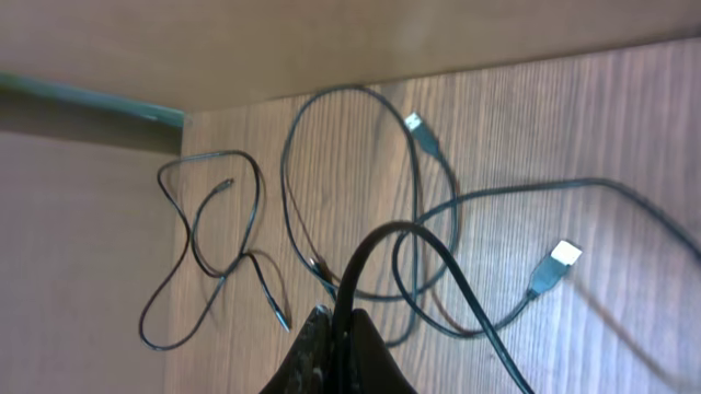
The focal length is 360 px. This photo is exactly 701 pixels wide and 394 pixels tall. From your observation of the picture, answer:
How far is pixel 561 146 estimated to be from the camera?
252 millimetres

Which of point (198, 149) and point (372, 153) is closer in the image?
point (372, 153)

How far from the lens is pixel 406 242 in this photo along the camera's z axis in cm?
32.2

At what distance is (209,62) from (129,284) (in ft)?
1.255

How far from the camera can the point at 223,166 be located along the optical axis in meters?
0.498

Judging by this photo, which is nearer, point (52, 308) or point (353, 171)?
point (353, 171)

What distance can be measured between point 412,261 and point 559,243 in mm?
117

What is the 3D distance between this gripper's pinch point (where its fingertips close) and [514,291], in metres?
0.215

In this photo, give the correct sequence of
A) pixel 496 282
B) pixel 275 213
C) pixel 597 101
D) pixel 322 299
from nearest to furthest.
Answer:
pixel 597 101 → pixel 496 282 → pixel 322 299 → pixel 275 213

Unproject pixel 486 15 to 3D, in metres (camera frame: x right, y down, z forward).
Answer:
(0.082, -0.106, 0.207)

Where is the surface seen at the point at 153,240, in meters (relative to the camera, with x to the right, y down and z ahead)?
(-0.302, 0.070, 0.553)

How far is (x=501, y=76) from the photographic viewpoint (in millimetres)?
279

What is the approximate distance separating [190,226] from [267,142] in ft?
0.675

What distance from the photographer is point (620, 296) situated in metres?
0.228

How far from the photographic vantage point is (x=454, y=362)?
0.290m

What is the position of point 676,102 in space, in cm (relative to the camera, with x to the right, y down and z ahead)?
(20.2, -5.7, 21.6)

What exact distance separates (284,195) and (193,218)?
0.205 meters

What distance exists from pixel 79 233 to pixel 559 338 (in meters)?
0.558

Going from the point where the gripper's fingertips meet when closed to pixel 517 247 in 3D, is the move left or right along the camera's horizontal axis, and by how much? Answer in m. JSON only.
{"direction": "right", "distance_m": 0.128}

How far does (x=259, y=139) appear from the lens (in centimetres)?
45.6

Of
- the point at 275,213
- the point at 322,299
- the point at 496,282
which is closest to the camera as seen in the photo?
the point at 496,282

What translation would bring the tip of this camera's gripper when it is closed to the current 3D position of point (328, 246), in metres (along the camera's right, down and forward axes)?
(-0.020, 0.020, 0.283)

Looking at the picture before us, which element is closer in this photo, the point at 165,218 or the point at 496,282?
the point at 496,282

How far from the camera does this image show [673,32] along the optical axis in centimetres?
20.8

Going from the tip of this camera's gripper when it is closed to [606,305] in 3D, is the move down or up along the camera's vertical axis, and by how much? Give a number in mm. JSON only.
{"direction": "down", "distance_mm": 38}

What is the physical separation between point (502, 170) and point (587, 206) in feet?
0.203

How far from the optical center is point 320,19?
227 millimetres
